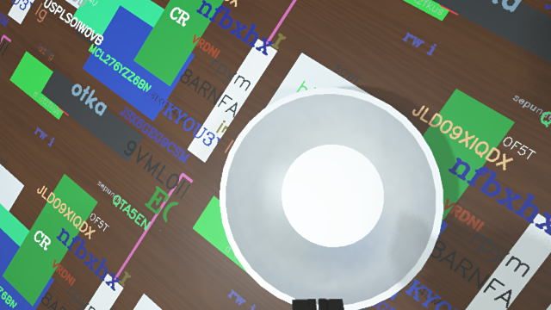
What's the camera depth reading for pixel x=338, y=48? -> 9.1 inches
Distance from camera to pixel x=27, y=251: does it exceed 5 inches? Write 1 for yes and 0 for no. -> 1
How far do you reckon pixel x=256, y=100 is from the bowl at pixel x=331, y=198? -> 2.9 inches
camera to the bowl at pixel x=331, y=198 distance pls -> 8.8 inches
